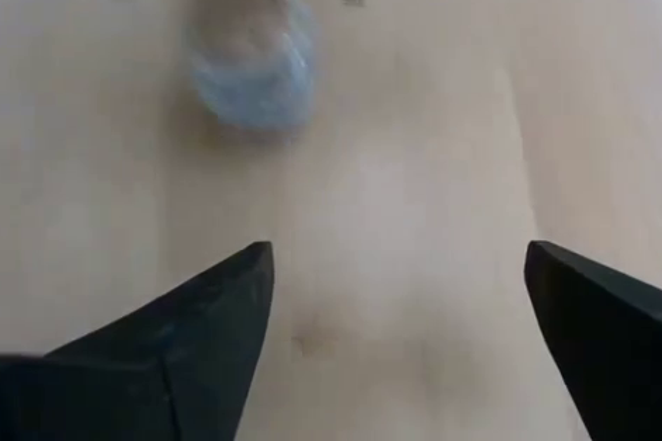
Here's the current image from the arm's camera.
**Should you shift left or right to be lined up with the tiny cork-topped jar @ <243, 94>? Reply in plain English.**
Aligning the TCP with the tiny cork-topped jar @ <243, 94> requires a shift to the left.

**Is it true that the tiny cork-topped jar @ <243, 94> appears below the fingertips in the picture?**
No.

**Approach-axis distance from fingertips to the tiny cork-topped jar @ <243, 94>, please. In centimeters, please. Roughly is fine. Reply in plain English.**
The forward distance from the fingertips along the gripper's axis to the tiny cork-topped jar @ <243, 94> is 5 cm.

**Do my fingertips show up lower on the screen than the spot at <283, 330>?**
No.

